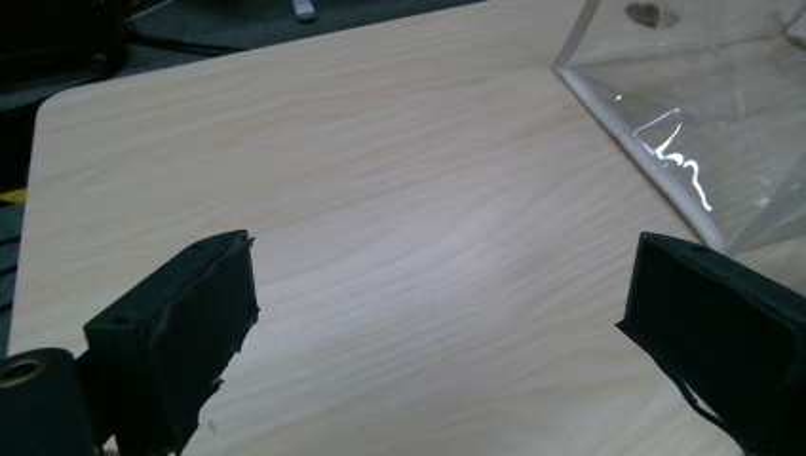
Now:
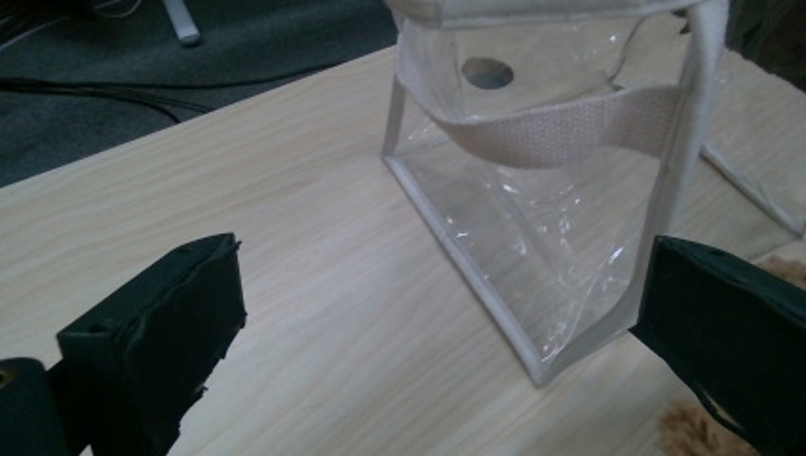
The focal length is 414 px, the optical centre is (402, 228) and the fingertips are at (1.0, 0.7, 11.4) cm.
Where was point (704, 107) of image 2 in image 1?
out of view
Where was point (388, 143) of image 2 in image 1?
[564, 54]
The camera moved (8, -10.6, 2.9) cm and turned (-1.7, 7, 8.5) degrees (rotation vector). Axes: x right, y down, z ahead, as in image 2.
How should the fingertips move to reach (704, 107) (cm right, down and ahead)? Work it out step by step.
In image 1: out of view, so can't triangulate
Depth ≈ 12.4 cm
Right of the camera = (x - centre x) × depth / focal length = (704 - 402) × 12.4 / 414 = 9.0 cm
Down from the camera = (y - centre y) × depth / focal length = (107 - 228) × 12.4 / 414 = -3.6 cm
From the fingertips = (right, down, depth) - fingertips = (9.0, -3.6, 12.4) - (1.0, 0.7, 11.4) = (8.0, -4.3, 1.0) cm
Would closing now pinch that exact spot? no
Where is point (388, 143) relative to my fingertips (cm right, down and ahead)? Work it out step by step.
In image 1: (564, 54)
Lens distortion: small
With the camera's turn undone = (564, 54) rotated by (1.7, -7, -8.5) degrees = (483, 28)
Disparity in y = 28 - 143 = -115 px
Pixels from centre = 28 - 228 = -200 px
Depth = (focal length × move down - pixels from centre × move ahead) / disparity = (414 × (-10.6) - (-200) × 2.9) / (-115) = (-4388.4 - (-580)) / (-115) = -3808.4 / (-115) = 33.1 cm
Right of the camera = (x - centre x) × depth / focal length = (388 - 402) × 33.1 / 414 = -1.1 cm
Down from the camera = (y - centre y) × depth / focal length = (143 - 228) × 33.1 / 414 = -6.8 cm
From the fingertips = (right, down, depth) - fingertips = (-1.1, -6.8, 33.1) - (1.0, 0.7, 11.4) = (-2.1, -7.5, 21.7) cm
Would closing now pinch that exact spot? no
